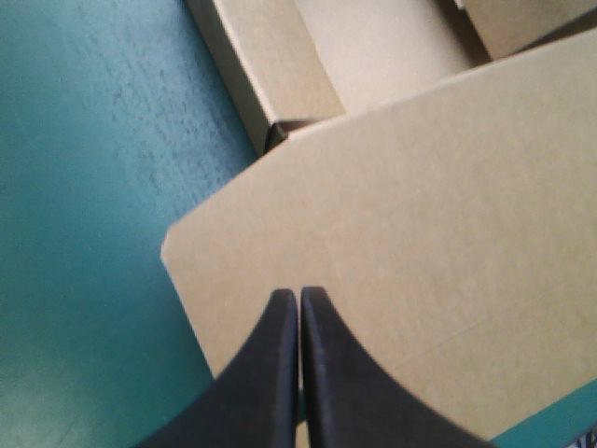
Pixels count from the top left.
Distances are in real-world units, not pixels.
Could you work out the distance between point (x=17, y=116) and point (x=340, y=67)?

About 26.4 cm

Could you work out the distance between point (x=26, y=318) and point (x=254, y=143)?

About 20.8 cm

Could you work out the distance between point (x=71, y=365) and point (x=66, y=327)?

About 2.7 cm

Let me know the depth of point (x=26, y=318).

About 33.1 cm

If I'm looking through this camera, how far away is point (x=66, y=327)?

About 33.3 cm

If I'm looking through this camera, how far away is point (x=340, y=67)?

About 40.9 cm

